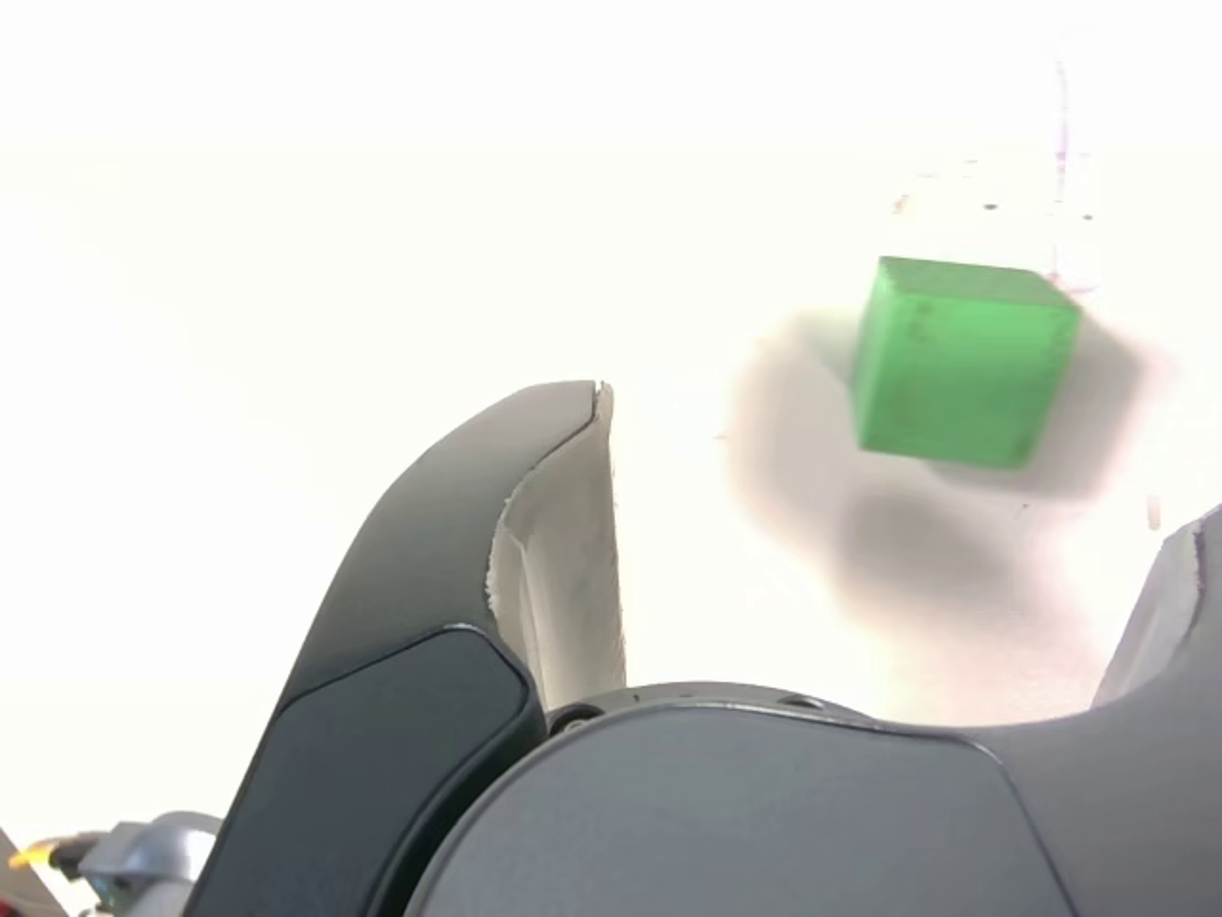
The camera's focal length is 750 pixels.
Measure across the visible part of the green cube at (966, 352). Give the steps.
Physical size ≈ 4.9 cm
Edges: (951, 462), (978, 267)
Apparent size = √((978 - 951)² + (462 - 267)²) = 197 px
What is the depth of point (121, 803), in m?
0.42
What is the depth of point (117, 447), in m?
0.30
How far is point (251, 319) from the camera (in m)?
0.26
